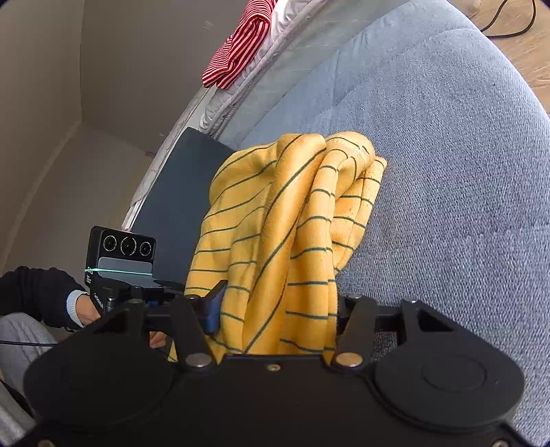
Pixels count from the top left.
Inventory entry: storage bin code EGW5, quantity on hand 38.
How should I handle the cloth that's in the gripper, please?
Hold it gently, without snagging it.

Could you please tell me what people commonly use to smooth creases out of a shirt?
A clothes iron.

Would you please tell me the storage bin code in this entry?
EGW5

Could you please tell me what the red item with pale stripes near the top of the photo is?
It is a piece of striped cloth that looks folded or bunched up.

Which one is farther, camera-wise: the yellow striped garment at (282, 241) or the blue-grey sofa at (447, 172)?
blue-grey sofa

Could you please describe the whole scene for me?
A gripper is holding up a bunched piece of striped cloth in front of a wide, blue-grey fabric surface. Another striped cloth lies farther back, and a hand in a dark sleeve is near a black device at the left. Part of a wooden surface and a dark cable show at the upper right.

